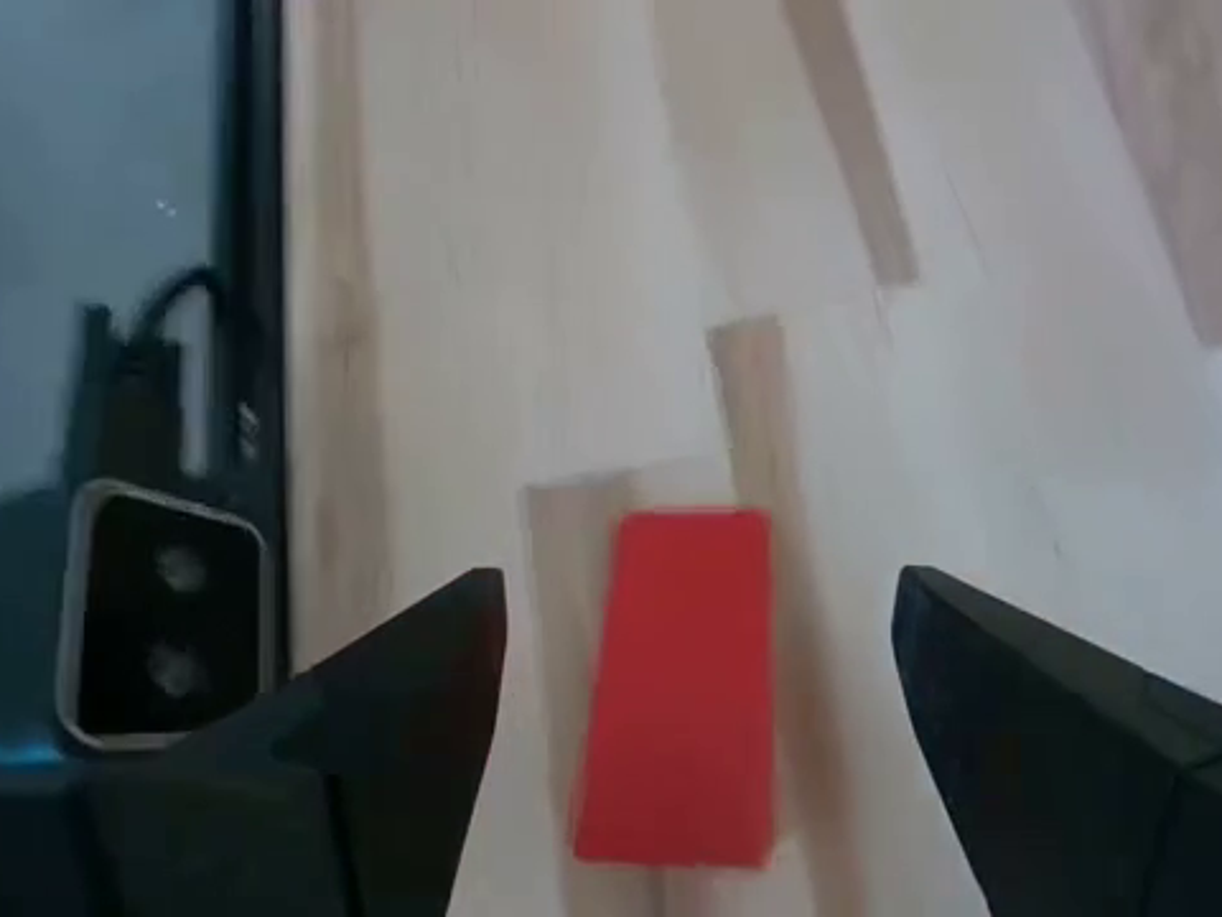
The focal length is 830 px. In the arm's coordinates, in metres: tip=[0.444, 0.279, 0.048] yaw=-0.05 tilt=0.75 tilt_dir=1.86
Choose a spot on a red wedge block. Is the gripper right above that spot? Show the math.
Red wedge block: pixel (678, 676)
Going straight down, the gripper lands at: (742, 637)
Error right in the image ≈ -0.011 m
Error up in the image ≈ -0.007 m
Image right, in the arm's axes = (cos(yaw), sin(yaw)) = (cos(-0.05), sin(-0.05)) = (0.999, -0.050)
Image up, in the arm's axes = (-sin(yaw), cos(yaw)) = (0.050, 0.999)
Move = error right · image right + error up · image up = -0.011 · (0.999, -0.050) + (-0.007) · (0.050, 0.999) = (-0.011, -0.006) m
New position = tip + move = (0.444, 0.279) + (-0.011, -0.006) = (0.433, 0.273) m
Distance to move = √((-0.011)² + (-0.006)²) = 0.013 m
Lined up (within 0.02 m)? 0.013 < 0.02, so yes
